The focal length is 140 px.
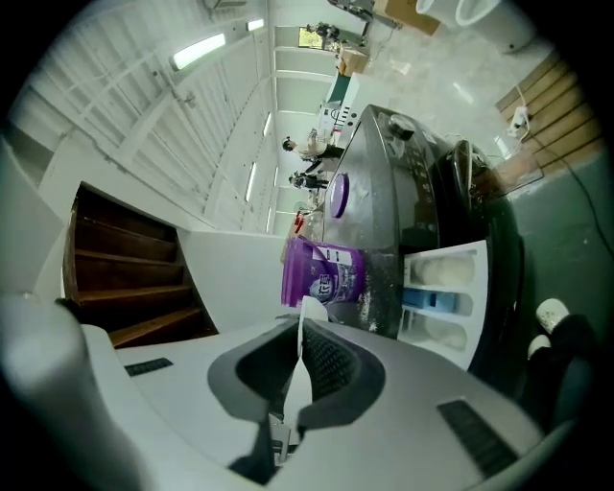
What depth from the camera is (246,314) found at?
1.444 meters

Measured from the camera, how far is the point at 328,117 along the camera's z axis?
4.011 metres

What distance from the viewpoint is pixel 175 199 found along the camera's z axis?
4.015ft

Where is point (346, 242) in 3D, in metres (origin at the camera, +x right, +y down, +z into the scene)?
(0.123, -0.019, 0.400)

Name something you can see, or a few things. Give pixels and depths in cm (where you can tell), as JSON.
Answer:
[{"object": "tub", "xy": [320, 273], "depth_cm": 26.6}, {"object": "drawer", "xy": [440, 302]}]

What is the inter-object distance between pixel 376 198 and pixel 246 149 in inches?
169.66

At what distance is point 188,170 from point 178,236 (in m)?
0.967

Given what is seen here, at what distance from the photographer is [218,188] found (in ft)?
7.444

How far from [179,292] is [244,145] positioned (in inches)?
145.88

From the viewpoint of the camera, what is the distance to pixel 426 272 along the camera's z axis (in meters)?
0.188

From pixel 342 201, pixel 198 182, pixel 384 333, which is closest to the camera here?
pixel 384 333

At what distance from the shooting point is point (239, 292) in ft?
4.878

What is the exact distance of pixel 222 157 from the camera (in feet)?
7.759

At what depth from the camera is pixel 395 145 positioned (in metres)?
0.216

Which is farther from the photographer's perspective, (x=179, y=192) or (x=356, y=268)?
(x=179, y=192)

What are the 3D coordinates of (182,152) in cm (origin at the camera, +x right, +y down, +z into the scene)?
(-160.0, -127.6, 136.8)

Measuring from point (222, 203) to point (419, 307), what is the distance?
10.877ft

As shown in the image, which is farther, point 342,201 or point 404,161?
point 342,201
